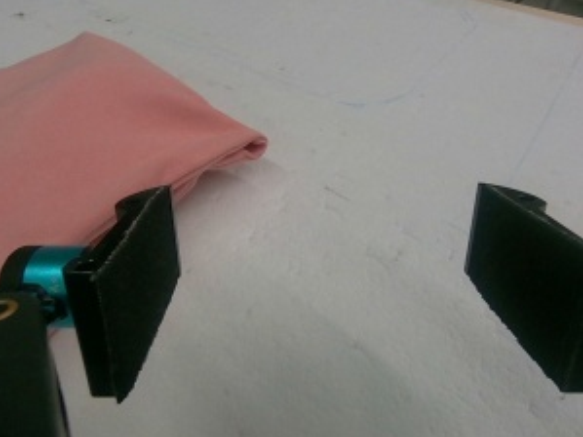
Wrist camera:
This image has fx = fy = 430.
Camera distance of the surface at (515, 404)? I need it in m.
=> 0.128 metres.
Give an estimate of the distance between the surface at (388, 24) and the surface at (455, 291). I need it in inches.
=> 9.3 inches.
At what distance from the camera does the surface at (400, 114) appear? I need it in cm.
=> 23.4 centimetres.
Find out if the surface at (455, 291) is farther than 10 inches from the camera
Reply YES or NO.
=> NO.
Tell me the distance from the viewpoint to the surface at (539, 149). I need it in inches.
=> 8.4 inches.
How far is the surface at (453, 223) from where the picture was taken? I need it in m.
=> 0.178 metres.
